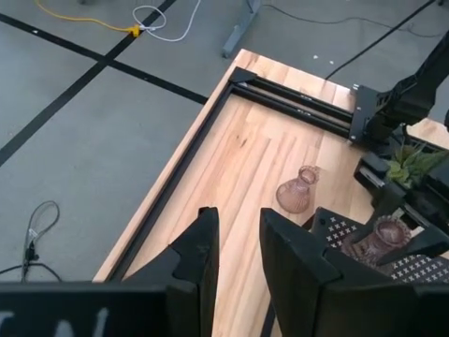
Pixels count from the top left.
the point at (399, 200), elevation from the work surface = 23.9 centimetres
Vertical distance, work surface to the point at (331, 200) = 0.0 centimetres
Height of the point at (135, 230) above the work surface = 1.6 centimetres
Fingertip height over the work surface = 42.8 centimetres
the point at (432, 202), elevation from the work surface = 24.9 centimetres
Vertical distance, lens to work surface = 52.8 centimetres
